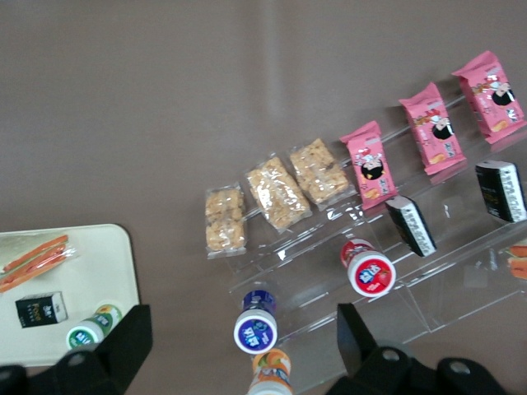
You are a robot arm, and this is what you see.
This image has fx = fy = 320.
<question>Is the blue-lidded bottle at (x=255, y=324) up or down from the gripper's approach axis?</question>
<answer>Down</answer>
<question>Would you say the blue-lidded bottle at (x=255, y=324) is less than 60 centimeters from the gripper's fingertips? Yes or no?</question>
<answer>Yes</answer>
